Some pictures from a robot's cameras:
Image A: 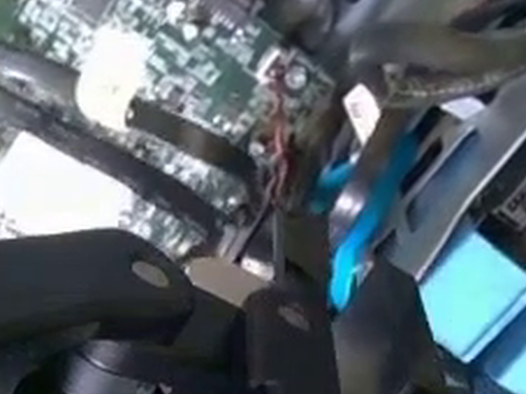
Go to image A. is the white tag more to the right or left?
Left
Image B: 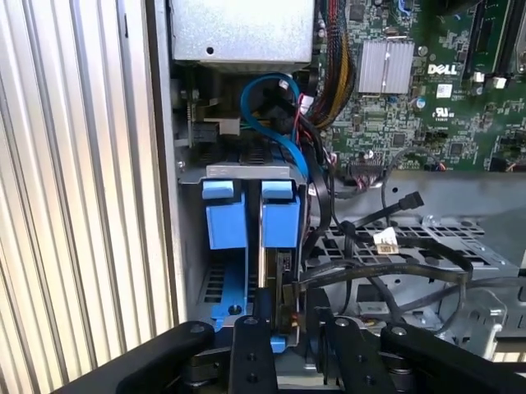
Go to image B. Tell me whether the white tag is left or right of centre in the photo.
Right
